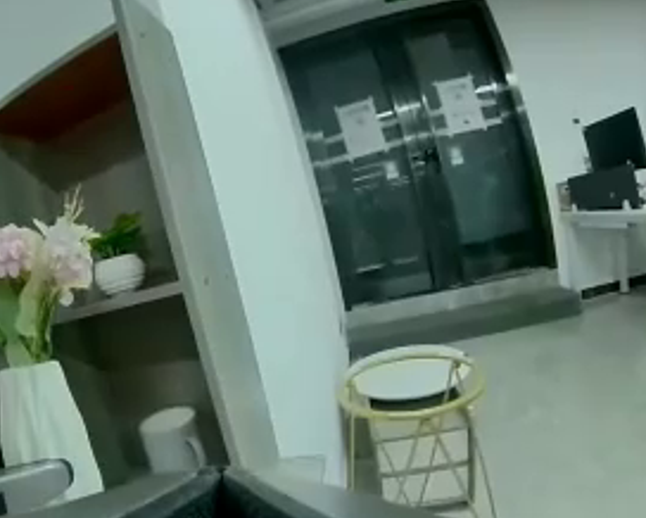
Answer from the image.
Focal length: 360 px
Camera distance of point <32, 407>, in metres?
About 0.180 m.

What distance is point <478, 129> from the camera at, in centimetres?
About 320.9 cm.

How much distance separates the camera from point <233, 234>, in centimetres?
About 48.5 cm.

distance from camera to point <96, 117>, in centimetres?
About 43.6 cm.

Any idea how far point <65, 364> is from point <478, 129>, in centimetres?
About 356.0 cm.

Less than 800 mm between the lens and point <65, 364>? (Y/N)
Y.

